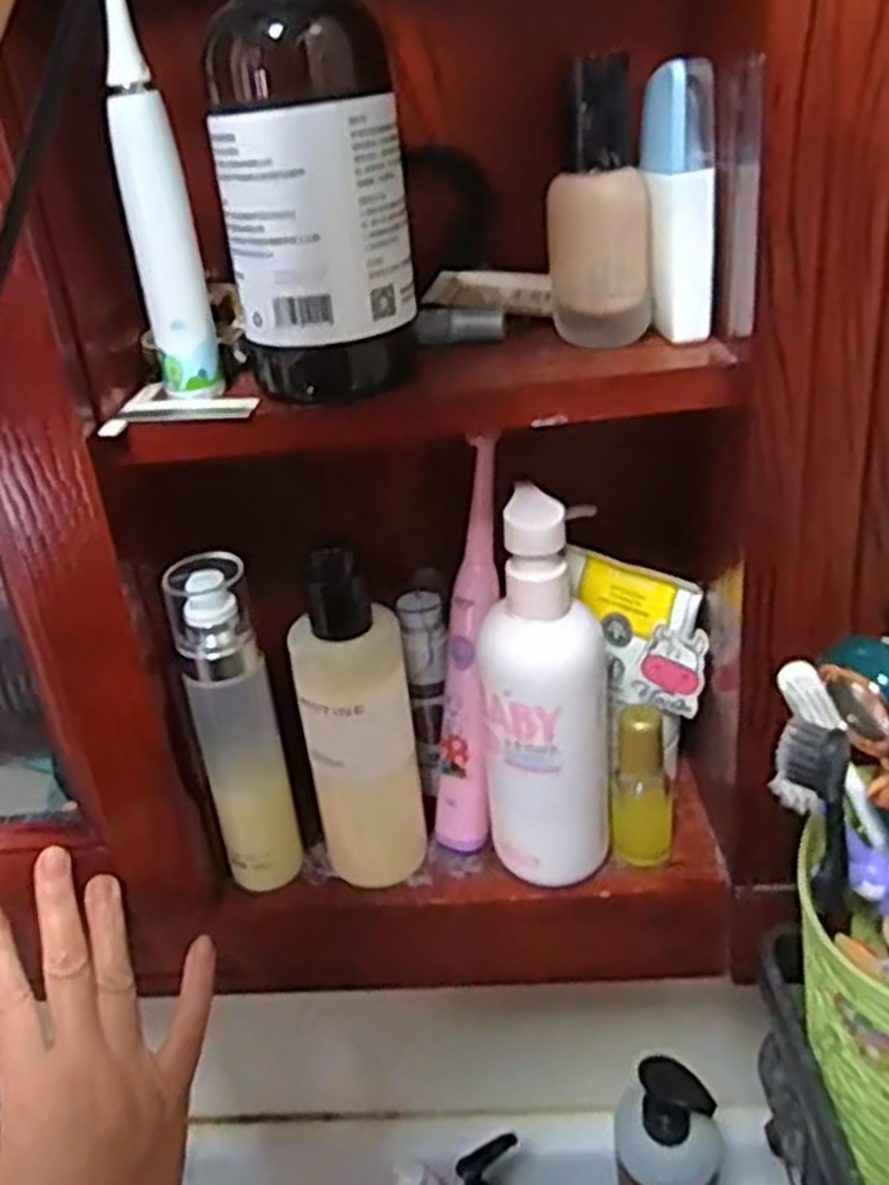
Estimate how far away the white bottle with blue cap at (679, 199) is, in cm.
37.1
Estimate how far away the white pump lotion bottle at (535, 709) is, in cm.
44.2
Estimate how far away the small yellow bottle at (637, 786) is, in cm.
45.9
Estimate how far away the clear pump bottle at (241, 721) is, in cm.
46.0
